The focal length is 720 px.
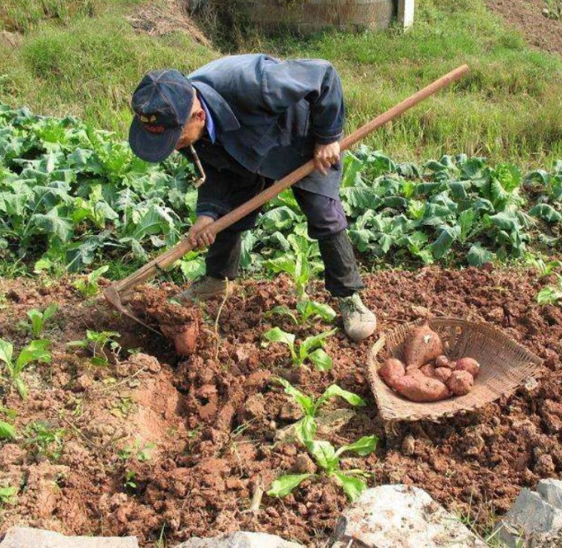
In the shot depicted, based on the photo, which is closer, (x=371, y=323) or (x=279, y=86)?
(x=279, y=86)

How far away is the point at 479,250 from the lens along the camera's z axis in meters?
4.93

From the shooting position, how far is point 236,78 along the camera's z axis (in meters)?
3.43

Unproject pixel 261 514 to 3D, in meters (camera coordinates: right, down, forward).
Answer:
(-0.08, 1.02, 3.06)

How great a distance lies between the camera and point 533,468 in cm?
328

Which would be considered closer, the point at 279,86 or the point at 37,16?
the point at 279,86

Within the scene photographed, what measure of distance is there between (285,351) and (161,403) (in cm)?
76

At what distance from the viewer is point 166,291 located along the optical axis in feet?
15.1

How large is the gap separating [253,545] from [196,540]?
0.28 m

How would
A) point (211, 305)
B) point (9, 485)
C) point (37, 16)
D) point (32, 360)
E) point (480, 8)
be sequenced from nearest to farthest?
1. point (9, 485)
2. point (32, 360)
3. point (211, 305)
4. point (37, 16)
5. point (480, 8)

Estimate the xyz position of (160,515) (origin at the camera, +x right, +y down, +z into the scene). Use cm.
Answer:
(-51, 103, 309)

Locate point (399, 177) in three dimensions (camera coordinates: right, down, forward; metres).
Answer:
(0.94, -0.77, 5.76)

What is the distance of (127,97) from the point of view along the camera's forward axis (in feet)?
26.4

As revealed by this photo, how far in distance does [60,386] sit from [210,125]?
1.54m

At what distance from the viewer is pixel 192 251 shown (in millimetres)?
4418

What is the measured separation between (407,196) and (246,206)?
7.08ft

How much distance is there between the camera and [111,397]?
3633 millimetres

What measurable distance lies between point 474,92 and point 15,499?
7.07 metres

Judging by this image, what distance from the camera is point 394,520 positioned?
9.52ft

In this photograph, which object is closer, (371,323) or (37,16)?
(371,323)

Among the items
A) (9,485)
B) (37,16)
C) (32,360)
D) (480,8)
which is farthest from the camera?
(480,8)

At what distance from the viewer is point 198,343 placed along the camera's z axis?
13.3ft

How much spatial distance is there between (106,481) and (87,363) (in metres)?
0.76
